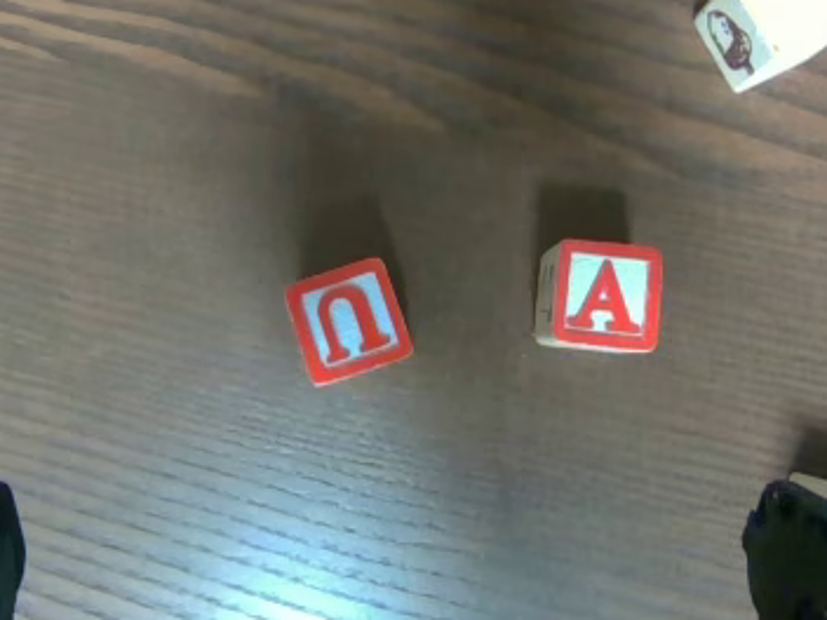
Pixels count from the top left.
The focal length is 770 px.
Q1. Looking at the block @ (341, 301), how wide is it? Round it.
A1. 3 centimeters

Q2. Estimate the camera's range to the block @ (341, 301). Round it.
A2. 22 centimeters

